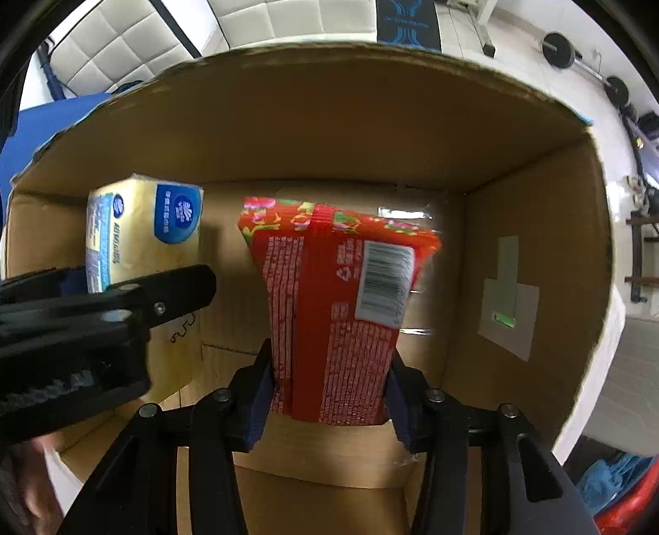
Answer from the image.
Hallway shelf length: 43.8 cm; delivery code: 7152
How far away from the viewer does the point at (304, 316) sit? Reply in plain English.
Its depth is about 0.083m.
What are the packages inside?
An open cardboard box
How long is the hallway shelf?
The hallway shelf is 43.8 cm long.
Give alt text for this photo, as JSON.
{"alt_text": "A black gripper holding a red packet with a barcode inside a cardboard box, beside a yellow and blue package"}
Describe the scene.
A black two-jawed gripper reaches into an open cardboard box and is around a red packet with a white barcode label. A pale yellow and blue package stands to the left in the box. Outside it, there are white quilted seats, a light tiled floor and a dumbbell or barbell.
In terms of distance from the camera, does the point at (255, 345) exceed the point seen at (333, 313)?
yes
